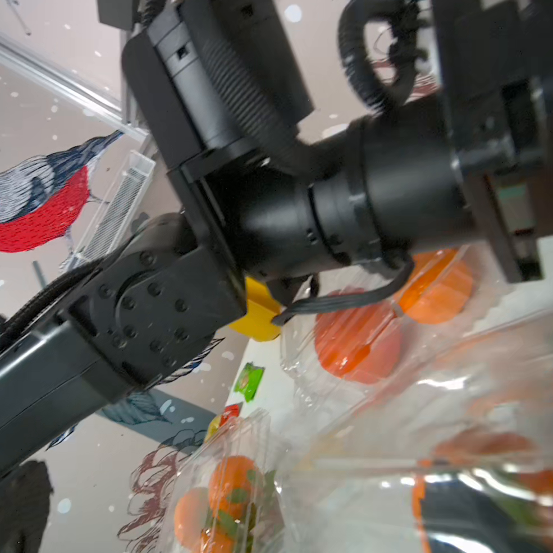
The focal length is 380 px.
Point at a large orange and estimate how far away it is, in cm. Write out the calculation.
Location: (191, 510)
Edges: (189, 549), (192, 489)
Size in pixels = sqrt((192 - 189)^2 + (549 - 489)^2) = 60 px
Real size ≈ 5.9 cm
Distance = focal length * real size / size in pixels = 380 * 5.9 / 60 = 37.4 cm
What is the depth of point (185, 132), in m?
0.159
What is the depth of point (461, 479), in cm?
21.4
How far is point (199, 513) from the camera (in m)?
0.363
